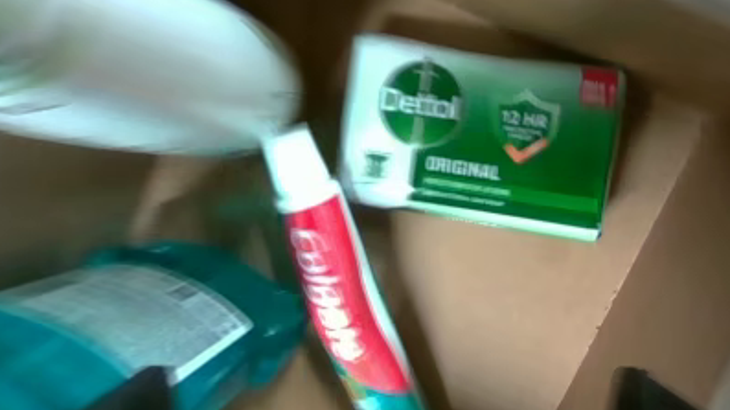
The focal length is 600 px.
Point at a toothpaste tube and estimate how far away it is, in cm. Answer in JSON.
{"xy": [344, 300], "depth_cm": 19.3}
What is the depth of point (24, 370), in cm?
12.5
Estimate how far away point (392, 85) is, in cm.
19.3
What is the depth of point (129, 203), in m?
0.230
